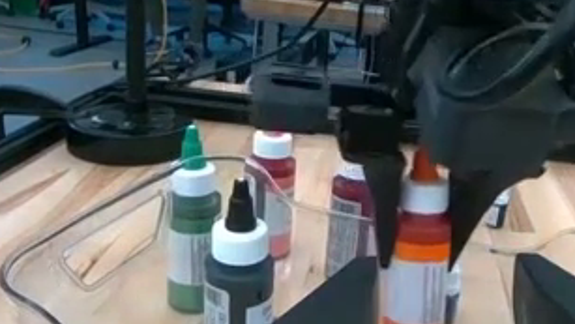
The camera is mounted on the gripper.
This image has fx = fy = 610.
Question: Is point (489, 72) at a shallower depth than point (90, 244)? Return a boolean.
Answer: True

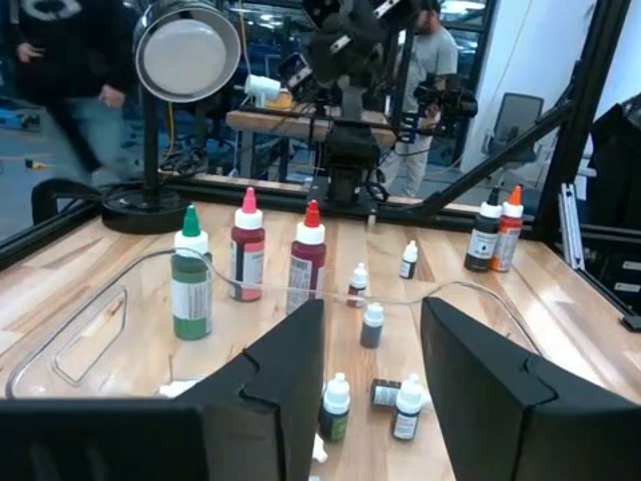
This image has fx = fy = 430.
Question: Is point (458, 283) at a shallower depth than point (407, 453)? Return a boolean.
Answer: False

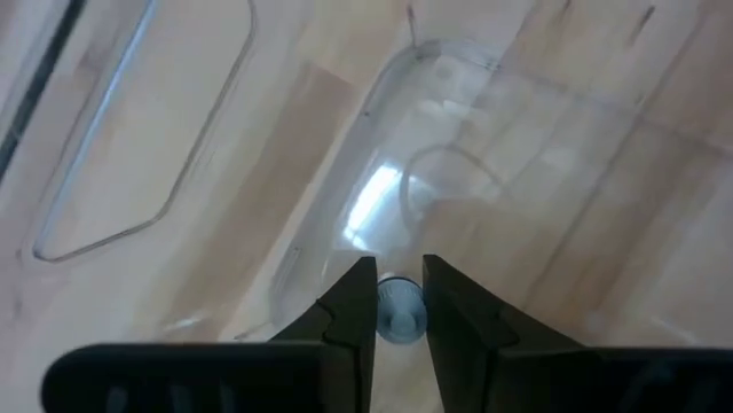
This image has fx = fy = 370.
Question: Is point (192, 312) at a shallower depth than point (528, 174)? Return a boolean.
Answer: False

